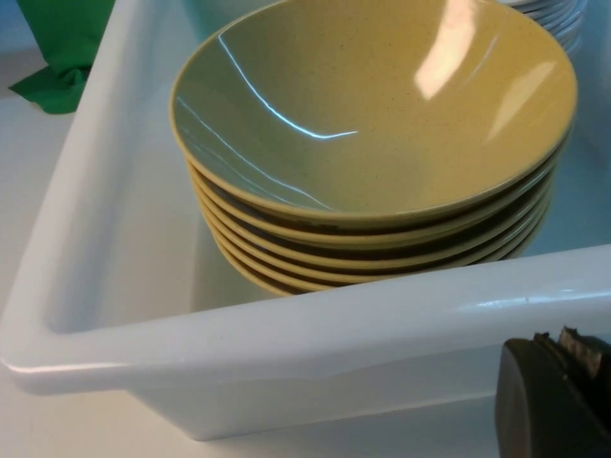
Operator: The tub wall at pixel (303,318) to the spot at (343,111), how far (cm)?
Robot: 21.4
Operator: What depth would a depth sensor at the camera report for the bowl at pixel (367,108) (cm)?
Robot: 40.4
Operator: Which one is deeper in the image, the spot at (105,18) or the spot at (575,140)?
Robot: spot at (105,18)
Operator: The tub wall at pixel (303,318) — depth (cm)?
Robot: 22.7
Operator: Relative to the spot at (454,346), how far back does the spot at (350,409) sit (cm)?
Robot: 12.5
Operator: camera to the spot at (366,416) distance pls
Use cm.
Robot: 35.7
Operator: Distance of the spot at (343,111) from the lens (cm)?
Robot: 40.3
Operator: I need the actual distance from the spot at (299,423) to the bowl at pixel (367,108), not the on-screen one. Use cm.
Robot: 21.6
